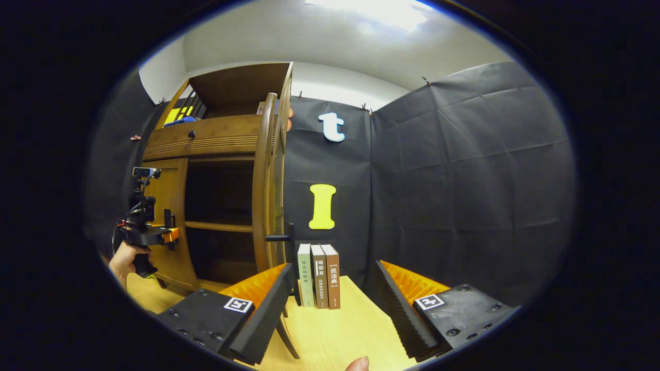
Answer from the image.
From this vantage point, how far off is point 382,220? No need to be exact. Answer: ~39 in
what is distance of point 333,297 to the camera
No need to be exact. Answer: ~18 in
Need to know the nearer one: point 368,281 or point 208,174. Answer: point 208,174
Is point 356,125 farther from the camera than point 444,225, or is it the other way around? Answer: point 356,125
